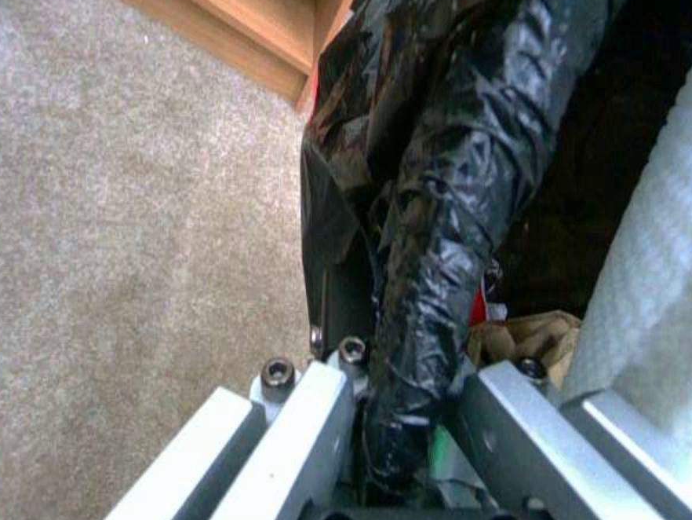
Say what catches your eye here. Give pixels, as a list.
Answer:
- red scrap (479,309)

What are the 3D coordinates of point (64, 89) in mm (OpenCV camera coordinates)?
(-328, -149, 436)

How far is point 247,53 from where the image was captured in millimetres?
599

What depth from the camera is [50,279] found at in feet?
1.16

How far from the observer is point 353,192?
0.365ft

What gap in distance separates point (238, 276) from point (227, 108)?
21.5 cm

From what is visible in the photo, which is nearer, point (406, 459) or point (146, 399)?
point (406, 459)

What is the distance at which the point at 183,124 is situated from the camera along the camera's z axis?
1.678 ft

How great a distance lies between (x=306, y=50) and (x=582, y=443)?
2.056ft

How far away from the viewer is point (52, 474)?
0.978 ft

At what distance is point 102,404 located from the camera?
0.34 m

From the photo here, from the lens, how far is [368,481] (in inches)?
3.46

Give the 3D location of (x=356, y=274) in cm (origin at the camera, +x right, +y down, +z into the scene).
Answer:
(0.3, 0.3, 12.3)

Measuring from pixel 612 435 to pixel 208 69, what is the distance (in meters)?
0.62

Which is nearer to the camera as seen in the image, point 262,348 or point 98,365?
point 98,365

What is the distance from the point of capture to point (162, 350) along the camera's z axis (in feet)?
1.26

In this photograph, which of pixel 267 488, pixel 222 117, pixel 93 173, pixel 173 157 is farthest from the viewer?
pixel 222 117

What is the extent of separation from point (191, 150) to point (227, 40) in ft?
0.55
